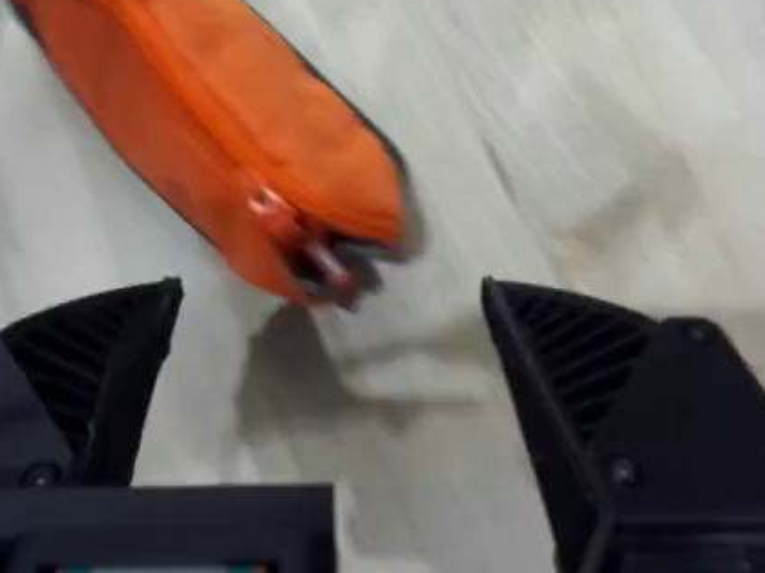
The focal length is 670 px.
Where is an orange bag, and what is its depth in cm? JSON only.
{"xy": [230, 126], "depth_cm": 22.1}
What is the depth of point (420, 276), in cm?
29.2
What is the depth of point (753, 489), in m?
0.102
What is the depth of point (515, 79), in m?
0.290
